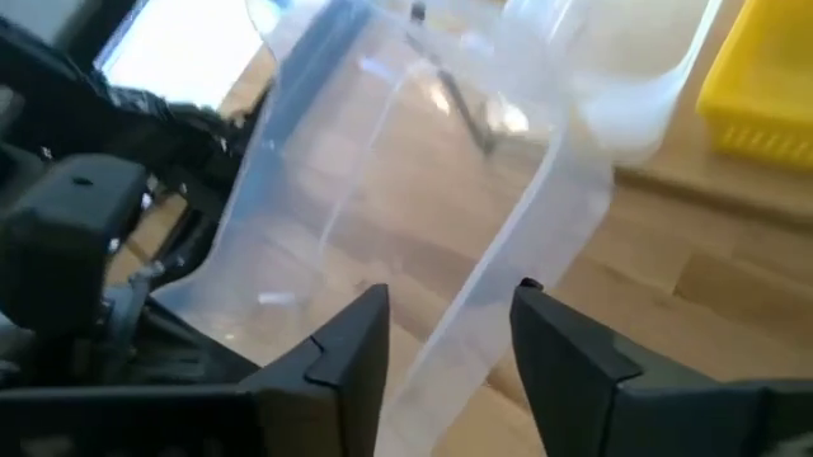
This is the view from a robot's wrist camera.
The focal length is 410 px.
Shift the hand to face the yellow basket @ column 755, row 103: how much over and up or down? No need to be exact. Jog 17 cm to the right and 4 cm up.
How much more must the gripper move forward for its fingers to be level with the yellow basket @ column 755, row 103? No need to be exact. 14 cm more.
